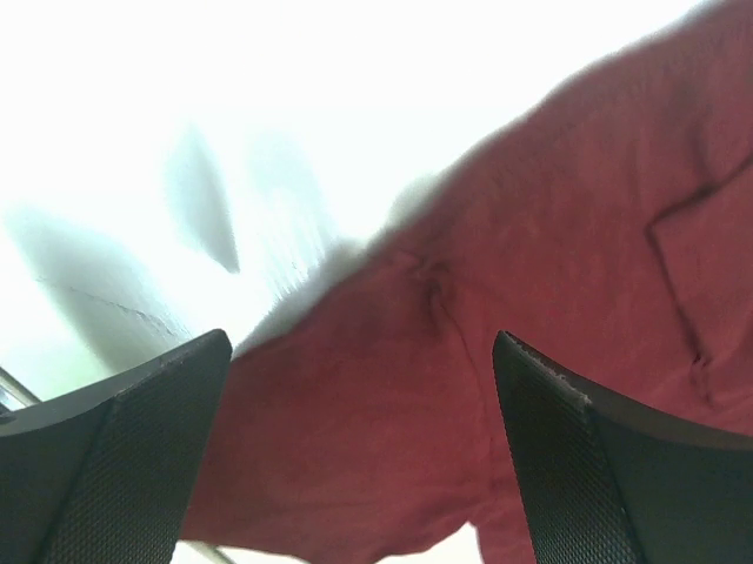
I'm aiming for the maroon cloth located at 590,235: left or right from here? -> right
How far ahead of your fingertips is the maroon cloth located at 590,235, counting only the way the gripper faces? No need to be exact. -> 6 centimeters
